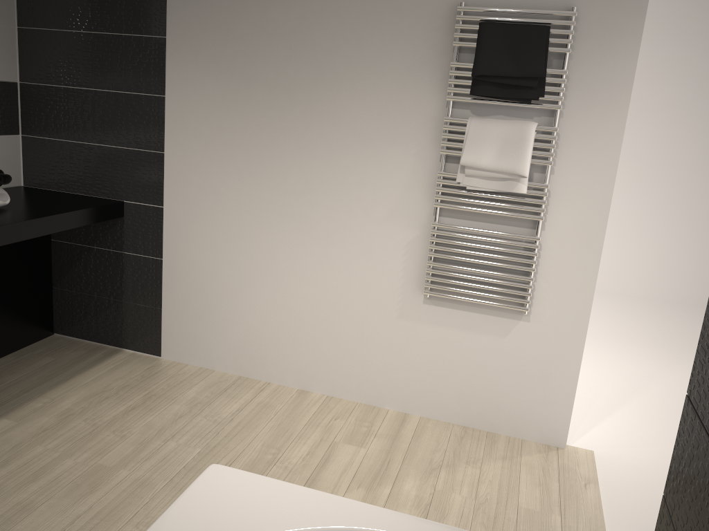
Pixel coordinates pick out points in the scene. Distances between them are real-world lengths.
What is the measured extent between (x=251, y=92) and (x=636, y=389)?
2.69 meters

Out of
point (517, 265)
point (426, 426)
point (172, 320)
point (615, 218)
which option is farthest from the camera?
point (615, 218)

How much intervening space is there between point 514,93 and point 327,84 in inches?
33.0

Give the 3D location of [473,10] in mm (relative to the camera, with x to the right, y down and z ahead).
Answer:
(490, -966, 2517)

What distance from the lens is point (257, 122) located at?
115 inches

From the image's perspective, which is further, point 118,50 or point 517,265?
point 118,50

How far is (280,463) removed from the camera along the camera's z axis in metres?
2.51

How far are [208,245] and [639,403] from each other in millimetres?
2471

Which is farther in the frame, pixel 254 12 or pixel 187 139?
pixel 187 139

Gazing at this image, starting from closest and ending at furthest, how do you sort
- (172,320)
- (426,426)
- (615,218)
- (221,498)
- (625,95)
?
(221,498)
(625,95)
(426,426)
(172,320)
(615,218)

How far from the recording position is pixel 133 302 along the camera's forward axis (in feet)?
11.0

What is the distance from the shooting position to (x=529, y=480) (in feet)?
8.34

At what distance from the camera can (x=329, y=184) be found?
289cm

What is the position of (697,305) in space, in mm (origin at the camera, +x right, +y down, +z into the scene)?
(2970, 519, 5313)

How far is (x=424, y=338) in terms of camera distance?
291 centimetres

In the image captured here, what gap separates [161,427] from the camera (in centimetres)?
269

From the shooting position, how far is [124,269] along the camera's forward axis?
3.32 meters

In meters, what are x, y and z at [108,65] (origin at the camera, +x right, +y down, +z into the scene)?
(-1.24, -0.91, 3.10)

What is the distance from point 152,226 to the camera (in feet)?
10.5

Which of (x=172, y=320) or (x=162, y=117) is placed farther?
(x=172, y=320)

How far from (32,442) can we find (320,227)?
4.98 ft

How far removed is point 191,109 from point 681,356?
3.48m

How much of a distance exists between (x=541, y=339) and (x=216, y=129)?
183 centimetres
